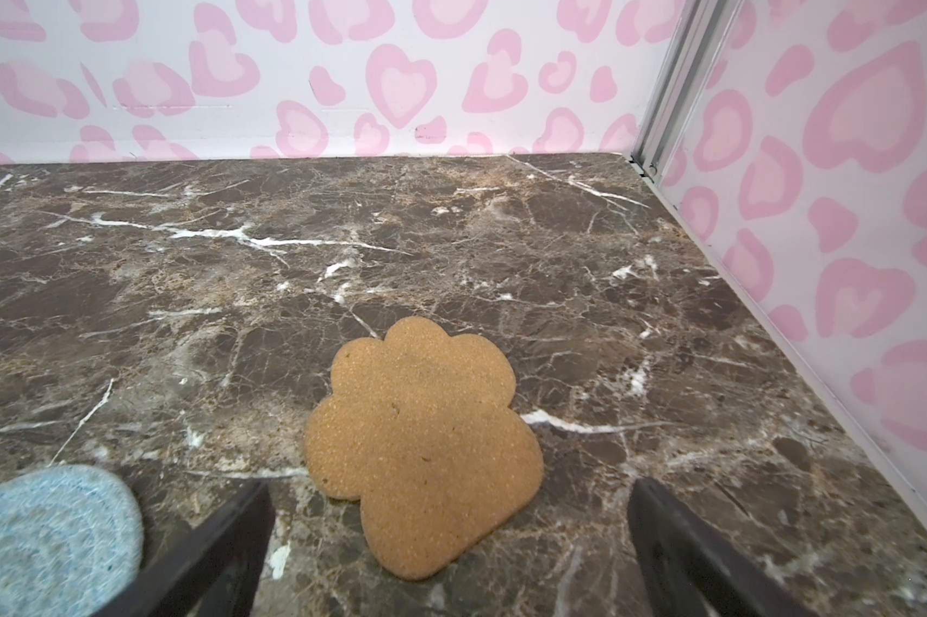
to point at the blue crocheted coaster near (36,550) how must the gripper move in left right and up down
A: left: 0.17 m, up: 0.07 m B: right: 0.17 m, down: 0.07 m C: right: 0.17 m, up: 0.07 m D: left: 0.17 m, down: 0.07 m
D: left: 0.17 m, down: 0.07 m
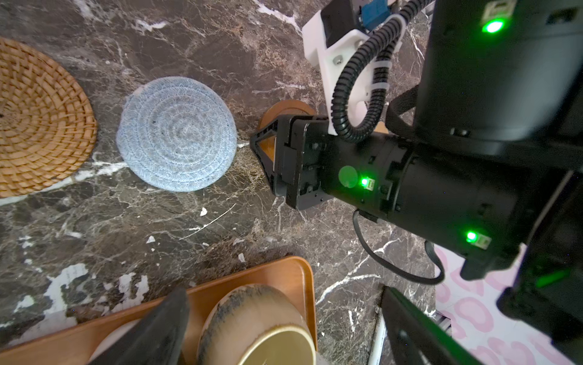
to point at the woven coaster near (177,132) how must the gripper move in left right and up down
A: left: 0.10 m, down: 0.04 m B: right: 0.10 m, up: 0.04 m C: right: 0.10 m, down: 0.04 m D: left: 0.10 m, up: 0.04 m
D: left: 0.10 m, up: 0.04 m
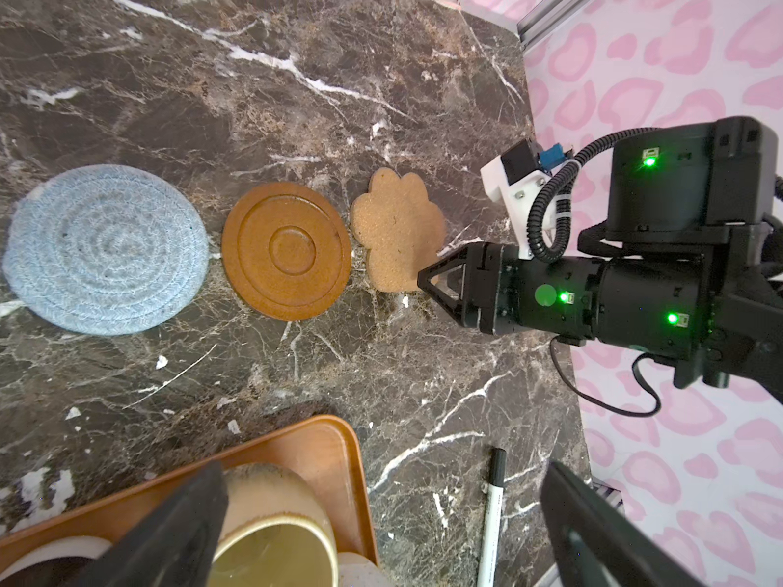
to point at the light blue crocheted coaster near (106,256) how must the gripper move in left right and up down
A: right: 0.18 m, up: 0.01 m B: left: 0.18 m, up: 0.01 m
B: left: 0.18 m, up: 0.01 m
